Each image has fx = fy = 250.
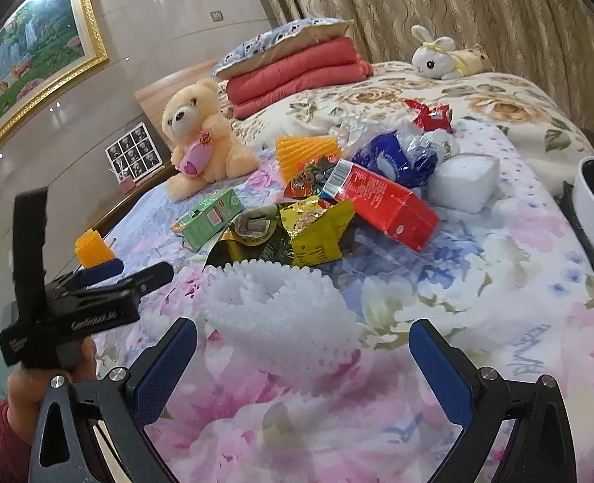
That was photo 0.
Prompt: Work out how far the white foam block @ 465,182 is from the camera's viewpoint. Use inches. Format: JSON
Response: {"result_in": 6.2}

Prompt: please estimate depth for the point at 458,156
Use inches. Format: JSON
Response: {"result_in": 7.7}

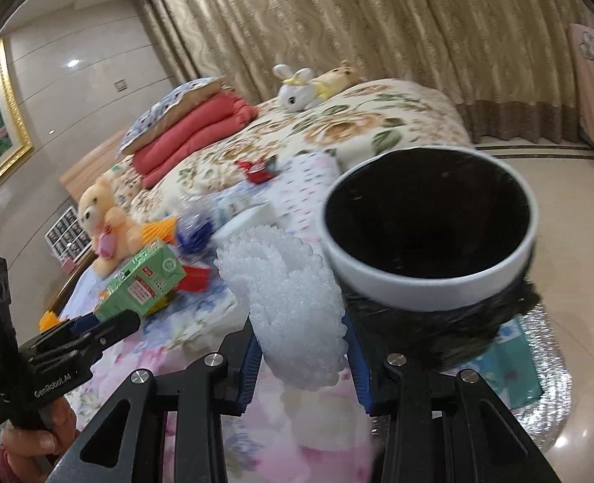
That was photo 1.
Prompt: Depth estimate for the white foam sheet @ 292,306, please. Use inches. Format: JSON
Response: {"result_in": 3.7}

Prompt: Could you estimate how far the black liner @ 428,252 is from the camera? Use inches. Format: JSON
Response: {"result_in": 11.1}

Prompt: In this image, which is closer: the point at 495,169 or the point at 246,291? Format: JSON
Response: {"result": "point at 246,291"}

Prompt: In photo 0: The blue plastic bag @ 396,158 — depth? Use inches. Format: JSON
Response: {"result_in": 6.6}

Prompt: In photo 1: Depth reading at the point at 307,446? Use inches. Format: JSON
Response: {"result_in": 4.5}

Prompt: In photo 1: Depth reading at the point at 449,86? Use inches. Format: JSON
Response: {"result_in": 40.3}

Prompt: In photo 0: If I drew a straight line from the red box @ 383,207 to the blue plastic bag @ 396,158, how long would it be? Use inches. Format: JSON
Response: {"result_in": 1.8}

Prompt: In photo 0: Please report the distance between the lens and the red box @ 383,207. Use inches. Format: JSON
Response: {"result_in": 6.0}

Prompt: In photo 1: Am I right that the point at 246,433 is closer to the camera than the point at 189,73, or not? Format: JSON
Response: {"result": true}

